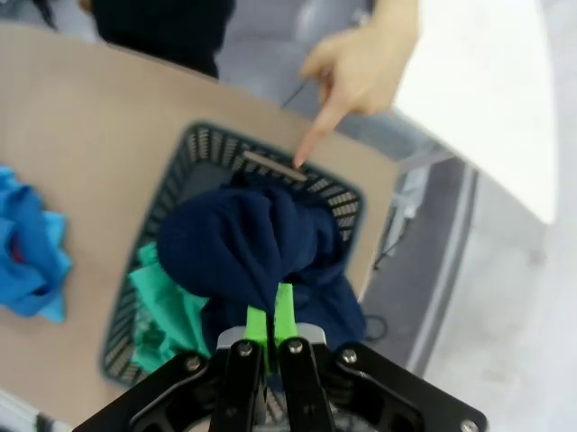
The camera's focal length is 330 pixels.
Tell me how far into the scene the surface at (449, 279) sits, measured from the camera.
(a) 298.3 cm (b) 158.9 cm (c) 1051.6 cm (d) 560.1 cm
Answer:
b
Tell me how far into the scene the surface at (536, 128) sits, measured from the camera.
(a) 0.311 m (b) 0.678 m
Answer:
b
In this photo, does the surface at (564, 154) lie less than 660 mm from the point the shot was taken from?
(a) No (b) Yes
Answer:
a
